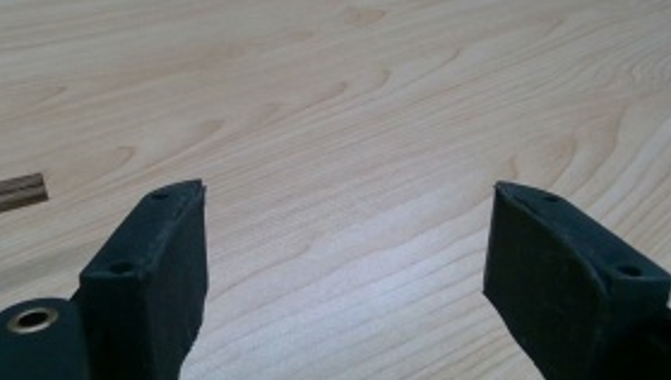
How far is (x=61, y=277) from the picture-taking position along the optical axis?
0.243 m

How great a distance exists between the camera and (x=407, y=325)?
0.287 m

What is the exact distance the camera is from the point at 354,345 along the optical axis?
273 millimetres

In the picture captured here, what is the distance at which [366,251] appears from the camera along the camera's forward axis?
0.319 metres

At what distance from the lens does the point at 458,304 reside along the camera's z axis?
0.304 meters

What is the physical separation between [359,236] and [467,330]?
0.082 metres

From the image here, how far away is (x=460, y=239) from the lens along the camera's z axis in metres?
0.339

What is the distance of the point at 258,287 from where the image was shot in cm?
28.4

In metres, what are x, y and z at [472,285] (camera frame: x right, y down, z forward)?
(0.080, 0.056, 0.317)

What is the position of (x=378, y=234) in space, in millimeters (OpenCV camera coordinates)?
(26, 28, 329)

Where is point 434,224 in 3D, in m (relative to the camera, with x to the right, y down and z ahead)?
(0.063, 0.023, 0.344)

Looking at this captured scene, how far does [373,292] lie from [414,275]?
1.16 inches

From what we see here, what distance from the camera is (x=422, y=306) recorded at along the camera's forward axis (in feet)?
0.979

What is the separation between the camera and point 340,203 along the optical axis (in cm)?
34.1
